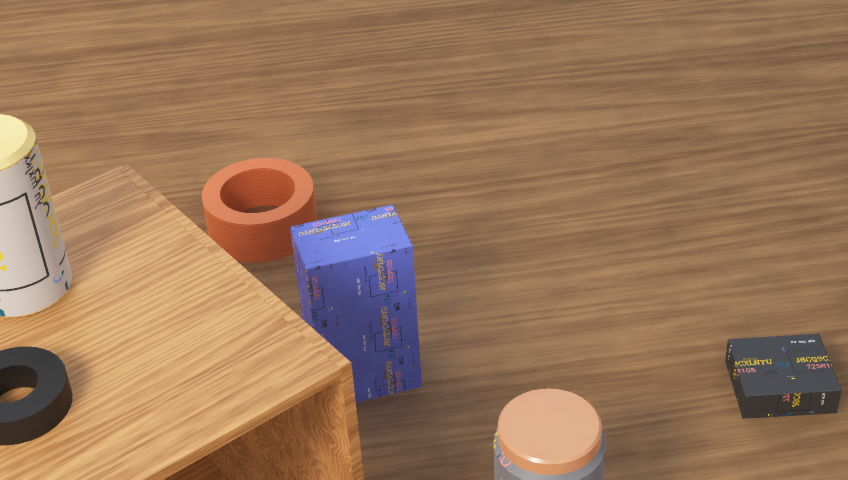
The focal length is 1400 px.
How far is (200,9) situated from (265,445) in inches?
35.26

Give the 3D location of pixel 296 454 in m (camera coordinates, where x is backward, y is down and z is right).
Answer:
(-0.997, 0.153, -0.091)

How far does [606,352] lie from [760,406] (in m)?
0.150

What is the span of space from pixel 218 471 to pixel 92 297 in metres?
0.284

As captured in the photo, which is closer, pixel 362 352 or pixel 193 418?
pixel 193 418

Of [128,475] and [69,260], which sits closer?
[128,475]

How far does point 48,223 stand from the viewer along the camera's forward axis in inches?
35.16

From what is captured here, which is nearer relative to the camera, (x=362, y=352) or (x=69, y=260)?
(x=69, y=260)

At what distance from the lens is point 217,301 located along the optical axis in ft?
3.021

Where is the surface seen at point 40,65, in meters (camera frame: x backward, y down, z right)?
(-1.707, -0.214, -0.469)

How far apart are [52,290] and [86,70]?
831 millimetres

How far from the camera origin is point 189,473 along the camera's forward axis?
1.162m

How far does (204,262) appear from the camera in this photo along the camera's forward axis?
0.954 m

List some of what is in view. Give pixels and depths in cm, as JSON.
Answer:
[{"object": "box", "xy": [782, 376], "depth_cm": 119.1}]

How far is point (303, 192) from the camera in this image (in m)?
1.396

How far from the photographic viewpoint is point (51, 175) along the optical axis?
1.523m

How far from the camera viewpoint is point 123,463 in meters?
0.811

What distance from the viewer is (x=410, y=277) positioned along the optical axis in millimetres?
1160
